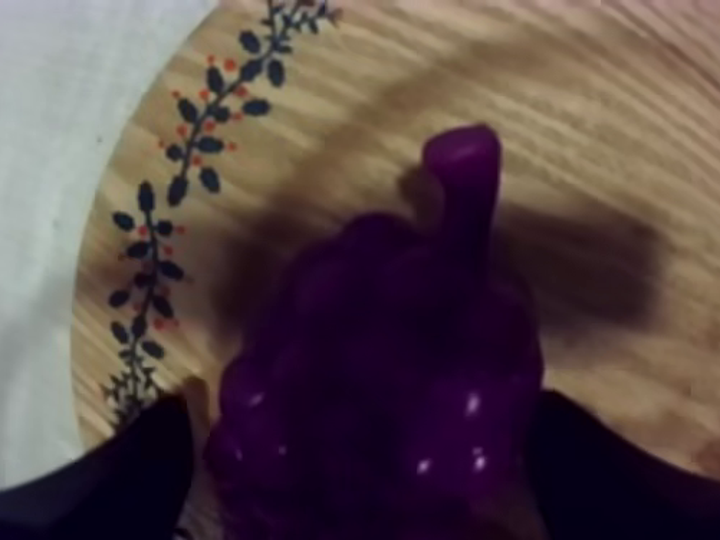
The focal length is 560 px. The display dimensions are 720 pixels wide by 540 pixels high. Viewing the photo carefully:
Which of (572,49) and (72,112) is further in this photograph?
(72,112)

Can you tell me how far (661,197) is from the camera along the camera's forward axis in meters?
0.14

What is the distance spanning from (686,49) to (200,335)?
17.0 cm

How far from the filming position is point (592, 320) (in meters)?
0.15

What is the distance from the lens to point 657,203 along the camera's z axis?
0.469ft

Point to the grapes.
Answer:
[382, 375]

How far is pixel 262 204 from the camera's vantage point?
0.16m

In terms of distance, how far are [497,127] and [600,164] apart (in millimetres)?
31

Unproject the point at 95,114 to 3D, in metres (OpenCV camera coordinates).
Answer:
(-0.091, -0.054, 0.171)

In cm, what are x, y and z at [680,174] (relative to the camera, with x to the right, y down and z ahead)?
(9.3, -2.8, 14.0)

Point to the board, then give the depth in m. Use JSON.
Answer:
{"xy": [670, 174], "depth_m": 0.141}

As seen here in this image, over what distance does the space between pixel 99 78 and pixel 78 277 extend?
6.9 cm

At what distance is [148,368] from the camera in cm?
16.7

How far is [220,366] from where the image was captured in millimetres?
166

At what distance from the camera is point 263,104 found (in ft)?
0.49

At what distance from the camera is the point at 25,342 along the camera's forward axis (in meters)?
0.19

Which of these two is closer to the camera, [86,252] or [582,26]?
[582,26]

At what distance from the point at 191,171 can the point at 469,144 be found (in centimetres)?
7.9
